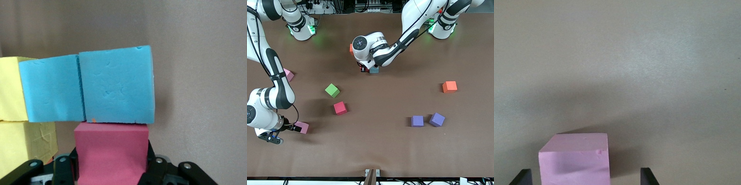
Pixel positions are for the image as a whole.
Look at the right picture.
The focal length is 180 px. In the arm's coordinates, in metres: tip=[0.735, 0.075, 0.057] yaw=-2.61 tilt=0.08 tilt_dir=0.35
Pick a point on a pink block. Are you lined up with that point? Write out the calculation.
Pink block: at (575, 179)
Where the gripper would land: (587, 169)
Offset right in the image ≈ -0.011 m
Offset up in the image ≈ -0.010 m
Image right, in the arm's axes = (cos(yaw), sin(yaw)) = (cos(-2.61), sin(-2.61)) = (-0.862, -0.507)
Image up, in the arm's axes = (-sin(yaw), cos(yaw)) = (0.507, -0.862)
Move = offset right * image right + offset up * image up = -0.011 * (-0.862, -0.507) + (-0.010) * (0.507, -0.862) = (0.004, 0.014) m
Goal = tip + move = (0.735, 0.075) + (0.004, 0.014) = (0.739, 0.089) m
Distance to move = sqrt(0.004^2 + 0.014^2) = 0.015 m
Lined up (within 0.02 m)? 0.015 < 0.02, so yes
